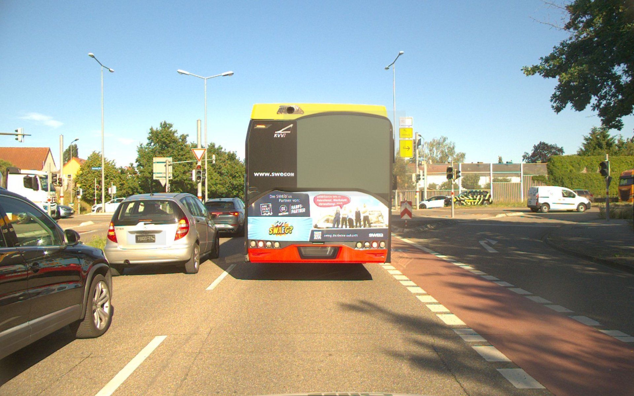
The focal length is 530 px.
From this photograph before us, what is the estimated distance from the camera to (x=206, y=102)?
3284 cm

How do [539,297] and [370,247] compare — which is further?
[370,247]

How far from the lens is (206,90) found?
32.9m

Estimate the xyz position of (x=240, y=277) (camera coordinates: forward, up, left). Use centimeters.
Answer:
(1003, -149, 154)

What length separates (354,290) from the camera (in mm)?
8776

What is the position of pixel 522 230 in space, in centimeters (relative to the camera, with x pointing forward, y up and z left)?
(2294, -148, -864)

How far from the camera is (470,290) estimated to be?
877 centimetres

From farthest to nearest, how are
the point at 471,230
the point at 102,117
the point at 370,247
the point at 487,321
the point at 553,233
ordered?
the point at 102,117 → the point at 471,230 → the point at 553,233 → the point at 370,247 → the point at 487,321

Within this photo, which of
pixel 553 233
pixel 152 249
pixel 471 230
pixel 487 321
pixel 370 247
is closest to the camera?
pixel 487 321

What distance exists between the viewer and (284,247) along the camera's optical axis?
898 centimetres

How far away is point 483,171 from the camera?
65375mm

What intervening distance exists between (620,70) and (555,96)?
165 centimetres

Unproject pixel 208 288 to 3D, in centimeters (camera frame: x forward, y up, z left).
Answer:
(891, -149, 189)

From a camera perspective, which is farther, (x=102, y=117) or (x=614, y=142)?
(x=614, y=142)

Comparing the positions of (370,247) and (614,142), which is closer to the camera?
(370,247)

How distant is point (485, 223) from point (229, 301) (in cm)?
2192

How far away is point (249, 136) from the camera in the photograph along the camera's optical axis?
908 centimetres

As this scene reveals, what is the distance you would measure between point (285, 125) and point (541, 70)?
8687mm

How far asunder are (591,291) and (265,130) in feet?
20.0

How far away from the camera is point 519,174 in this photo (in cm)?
6609

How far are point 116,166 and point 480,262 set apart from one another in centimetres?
6489

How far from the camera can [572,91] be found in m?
14.6

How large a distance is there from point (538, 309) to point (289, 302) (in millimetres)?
3492
